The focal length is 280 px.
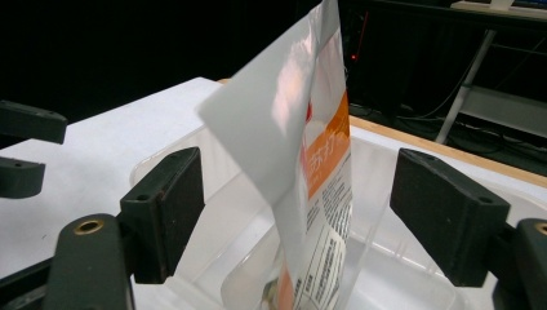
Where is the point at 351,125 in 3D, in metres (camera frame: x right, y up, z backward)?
(0.119, 0.043, -0.423)

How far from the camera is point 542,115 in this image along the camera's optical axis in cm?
126.7

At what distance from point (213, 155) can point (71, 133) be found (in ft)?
0.859

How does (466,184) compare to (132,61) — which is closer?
(466,184)

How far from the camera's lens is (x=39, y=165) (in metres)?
0.159

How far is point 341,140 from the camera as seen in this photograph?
0.547 ft

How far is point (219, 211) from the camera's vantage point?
222 mm

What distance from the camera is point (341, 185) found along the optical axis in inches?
7.32

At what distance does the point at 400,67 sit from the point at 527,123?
63.2 centimetres

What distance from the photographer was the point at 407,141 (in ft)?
1.360

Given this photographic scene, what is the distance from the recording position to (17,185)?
154 millimetres

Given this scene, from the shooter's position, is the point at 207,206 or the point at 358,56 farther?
the point at 358,56

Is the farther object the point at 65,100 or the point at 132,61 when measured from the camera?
the point at 132,61

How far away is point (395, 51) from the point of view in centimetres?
154.7

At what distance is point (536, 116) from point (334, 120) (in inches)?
64.64

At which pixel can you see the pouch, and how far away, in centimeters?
(323,129), 14.2 centimeters

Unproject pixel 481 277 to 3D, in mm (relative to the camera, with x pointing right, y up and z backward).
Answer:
(54, -31, -71)

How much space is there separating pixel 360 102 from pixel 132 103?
1761 mm
